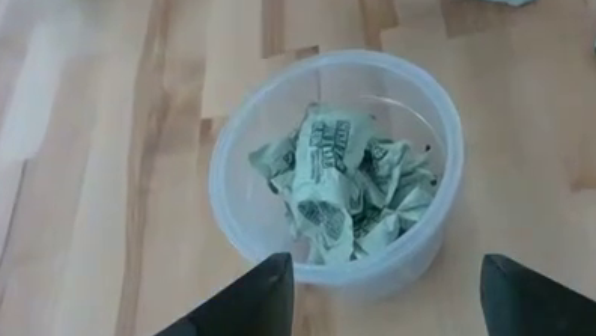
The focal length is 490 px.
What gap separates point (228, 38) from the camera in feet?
1.25

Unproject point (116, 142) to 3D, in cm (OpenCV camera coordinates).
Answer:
(-12.8, -1.8, 36.3)

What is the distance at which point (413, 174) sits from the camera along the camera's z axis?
20.7cm

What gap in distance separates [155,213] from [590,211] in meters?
0.25

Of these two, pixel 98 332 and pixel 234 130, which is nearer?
pixel 234 130

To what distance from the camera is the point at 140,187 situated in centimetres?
33.5

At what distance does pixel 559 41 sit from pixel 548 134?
0.07 meters

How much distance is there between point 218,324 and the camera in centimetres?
7.2

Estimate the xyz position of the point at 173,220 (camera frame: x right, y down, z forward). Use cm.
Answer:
(-7.7, 3.3, 31.3)

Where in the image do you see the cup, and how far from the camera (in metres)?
(337, 163), 0.209 metres

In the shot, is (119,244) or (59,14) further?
(59,14)

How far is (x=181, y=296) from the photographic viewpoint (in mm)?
285

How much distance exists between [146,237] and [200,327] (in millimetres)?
256

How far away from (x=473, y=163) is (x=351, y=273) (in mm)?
128

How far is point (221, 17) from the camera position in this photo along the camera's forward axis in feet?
1.30

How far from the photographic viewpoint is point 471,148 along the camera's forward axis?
0.891 feet

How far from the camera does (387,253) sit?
0.17 m

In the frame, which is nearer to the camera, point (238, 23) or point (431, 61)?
point (431, 61)
